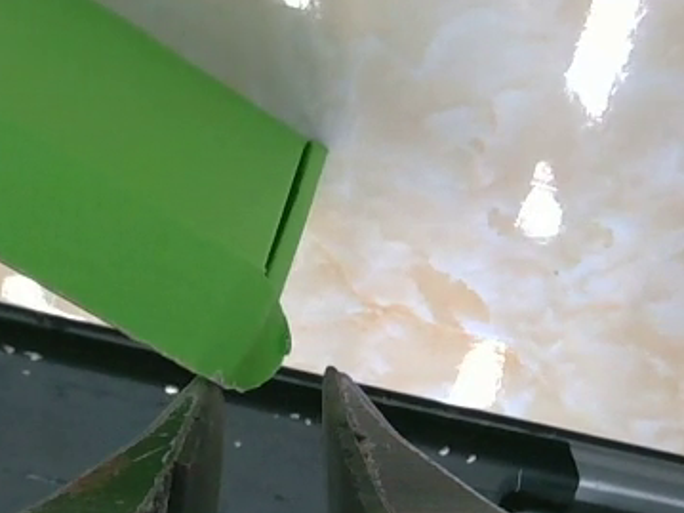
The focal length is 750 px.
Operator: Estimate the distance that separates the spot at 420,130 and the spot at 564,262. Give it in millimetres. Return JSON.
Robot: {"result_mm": 60}
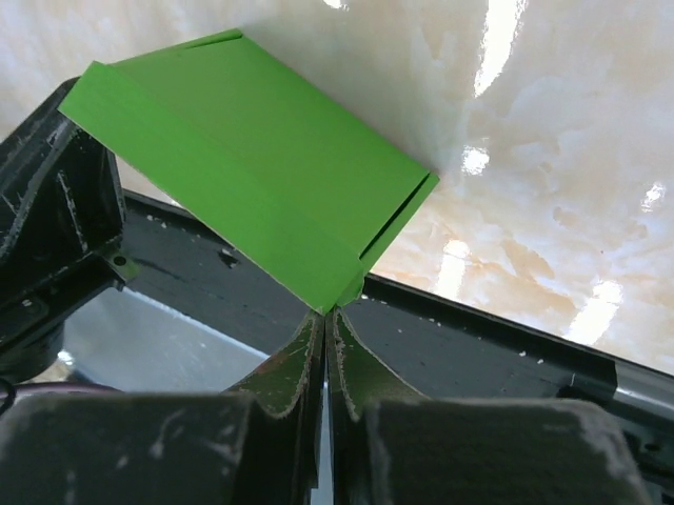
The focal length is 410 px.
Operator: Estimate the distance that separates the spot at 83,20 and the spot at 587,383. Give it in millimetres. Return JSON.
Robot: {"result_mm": 373}
